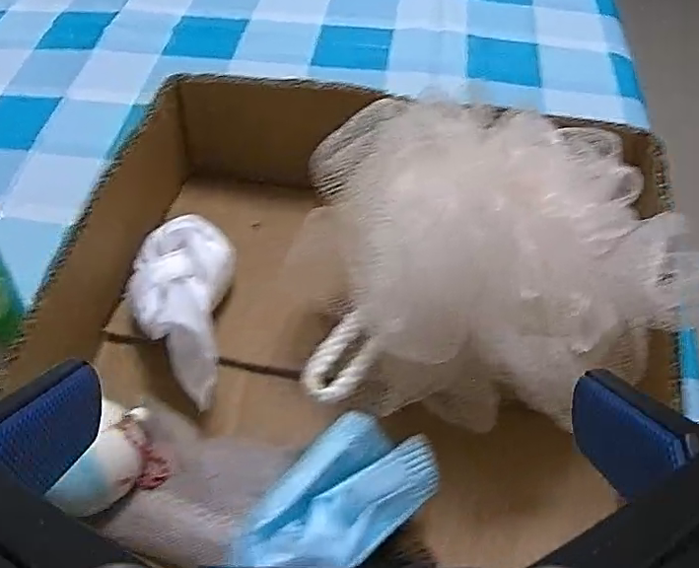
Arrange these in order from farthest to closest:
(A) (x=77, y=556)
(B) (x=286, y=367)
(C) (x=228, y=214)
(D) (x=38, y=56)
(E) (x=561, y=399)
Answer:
(D) (x=38, y=56) > (C) (x=228, y=214) > (B) (x=286, y=367) > (E) (x=561, y=399) > (A) (x=77, y=556)

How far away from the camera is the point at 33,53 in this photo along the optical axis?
51.3 cm

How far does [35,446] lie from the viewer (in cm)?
10.9

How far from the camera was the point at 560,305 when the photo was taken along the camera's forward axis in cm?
24.0

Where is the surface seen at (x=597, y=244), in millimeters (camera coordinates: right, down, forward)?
(85, -13, 243)

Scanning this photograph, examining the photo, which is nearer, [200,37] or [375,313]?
[375,313]

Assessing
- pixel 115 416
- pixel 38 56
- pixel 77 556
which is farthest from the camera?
pixel 38 56

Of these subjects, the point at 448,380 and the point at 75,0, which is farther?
the point at 75,0

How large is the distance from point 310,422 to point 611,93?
325mm

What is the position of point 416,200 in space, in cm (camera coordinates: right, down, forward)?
(2.4, -3.0, 26.2)

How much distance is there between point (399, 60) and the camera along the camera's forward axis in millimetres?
501

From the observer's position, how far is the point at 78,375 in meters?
0.125

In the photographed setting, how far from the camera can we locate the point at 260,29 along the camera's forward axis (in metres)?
0.527

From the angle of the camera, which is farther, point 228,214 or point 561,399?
point 228,214

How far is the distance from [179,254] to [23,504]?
26.3cm

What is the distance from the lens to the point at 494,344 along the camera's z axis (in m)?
0.248

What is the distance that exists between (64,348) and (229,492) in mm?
95

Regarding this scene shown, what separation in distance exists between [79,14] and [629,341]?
499 mm

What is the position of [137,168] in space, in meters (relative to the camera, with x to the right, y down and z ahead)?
(-0.104, -0.055, 0.346)

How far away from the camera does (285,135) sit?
37.8 cm

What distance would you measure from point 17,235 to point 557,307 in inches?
12.20

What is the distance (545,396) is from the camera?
252mm

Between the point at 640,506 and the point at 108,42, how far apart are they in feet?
1.756
